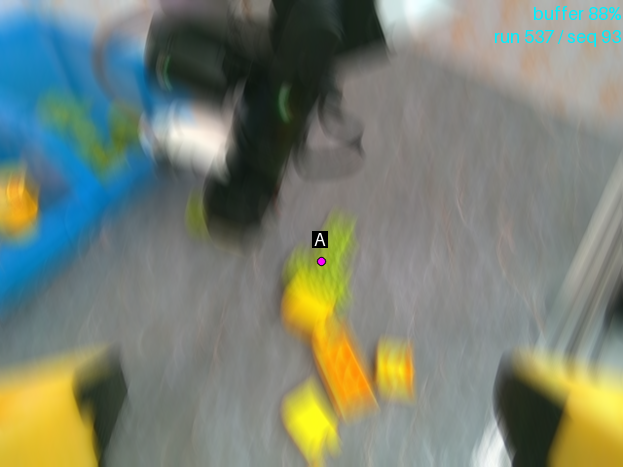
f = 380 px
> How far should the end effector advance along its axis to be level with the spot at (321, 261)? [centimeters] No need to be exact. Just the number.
28
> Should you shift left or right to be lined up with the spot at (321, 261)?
right
